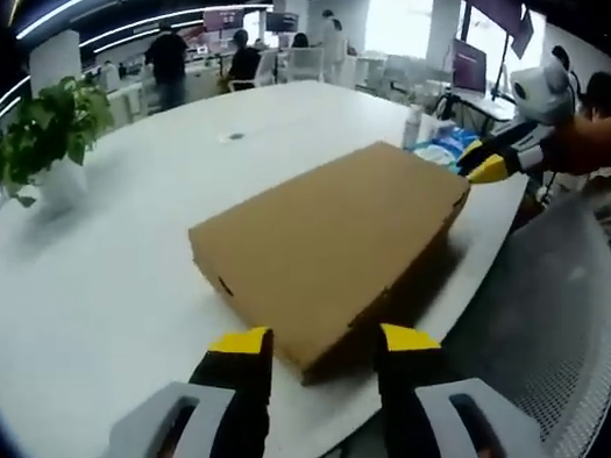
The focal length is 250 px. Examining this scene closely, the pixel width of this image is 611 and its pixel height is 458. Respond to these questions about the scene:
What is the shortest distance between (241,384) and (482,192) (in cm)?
53.6

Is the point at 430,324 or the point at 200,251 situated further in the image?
the point at 430,324

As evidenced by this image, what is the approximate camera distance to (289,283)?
16.9cm

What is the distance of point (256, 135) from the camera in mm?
581

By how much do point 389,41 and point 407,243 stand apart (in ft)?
16.540

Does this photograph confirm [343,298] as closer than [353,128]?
Yes

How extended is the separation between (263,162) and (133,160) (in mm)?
384

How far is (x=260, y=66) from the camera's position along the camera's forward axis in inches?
89.42

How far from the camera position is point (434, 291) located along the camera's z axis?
258 millimetres

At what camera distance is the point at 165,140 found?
0.600m

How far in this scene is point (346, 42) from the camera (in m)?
2.795

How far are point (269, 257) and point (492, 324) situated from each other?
0.849ft

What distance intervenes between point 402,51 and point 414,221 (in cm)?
485.1

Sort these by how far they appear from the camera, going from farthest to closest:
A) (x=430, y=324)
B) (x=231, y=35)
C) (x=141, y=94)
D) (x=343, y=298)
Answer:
(x=231, y=35) > (x=141, y=94) > (x=430, y=324) > (x=343, y=298)

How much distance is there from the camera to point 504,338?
174 mm

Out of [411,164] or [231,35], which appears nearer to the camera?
[411,164]

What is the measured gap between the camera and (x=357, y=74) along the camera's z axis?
3914 millimetres

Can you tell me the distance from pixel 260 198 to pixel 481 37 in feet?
15.500

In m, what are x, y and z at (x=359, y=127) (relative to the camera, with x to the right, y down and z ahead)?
(0.146, -0.283, 0.631)

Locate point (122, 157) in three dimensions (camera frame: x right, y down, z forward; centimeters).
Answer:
(-53.2, -19.6, 54.1)

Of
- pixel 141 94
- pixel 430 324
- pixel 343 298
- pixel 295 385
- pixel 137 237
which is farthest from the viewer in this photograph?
pixel 141 94

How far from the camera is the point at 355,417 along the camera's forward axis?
164mm

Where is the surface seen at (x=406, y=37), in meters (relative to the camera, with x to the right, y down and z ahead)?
(1.791, -3.537, 3.223)
